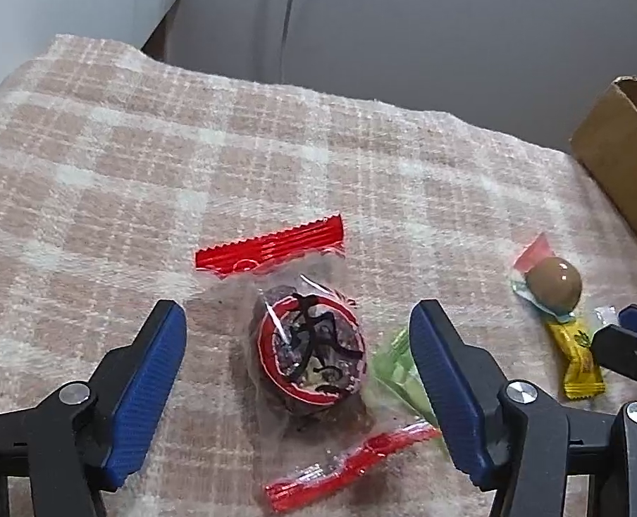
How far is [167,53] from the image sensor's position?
600mm

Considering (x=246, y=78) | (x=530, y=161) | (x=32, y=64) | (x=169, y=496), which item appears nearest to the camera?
(x=169, y=496)

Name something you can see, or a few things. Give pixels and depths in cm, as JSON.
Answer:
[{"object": "pink plaid cloth", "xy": [40, 185], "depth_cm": 14.4}]

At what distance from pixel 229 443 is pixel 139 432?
0.046 meters

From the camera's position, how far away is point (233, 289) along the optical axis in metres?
0.149

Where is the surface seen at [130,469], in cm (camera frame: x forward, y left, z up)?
(7.3, 3.6, -4.3)

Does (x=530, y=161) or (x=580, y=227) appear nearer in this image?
(x=580, y=227)

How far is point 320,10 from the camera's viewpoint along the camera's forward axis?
0.544 metres

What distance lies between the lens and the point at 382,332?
0.511ft

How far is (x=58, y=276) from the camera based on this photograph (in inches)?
5.10

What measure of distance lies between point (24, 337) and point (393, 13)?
1.994ft

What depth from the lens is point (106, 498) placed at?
0.101m

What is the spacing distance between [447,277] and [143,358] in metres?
0.128

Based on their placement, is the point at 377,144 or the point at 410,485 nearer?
the point at 410,485

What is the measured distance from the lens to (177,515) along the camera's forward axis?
0.104m

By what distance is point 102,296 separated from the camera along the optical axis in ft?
0.434

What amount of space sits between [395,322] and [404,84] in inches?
22.86

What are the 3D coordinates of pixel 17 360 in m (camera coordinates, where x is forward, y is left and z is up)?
(0.111, 0.094, -0.036)
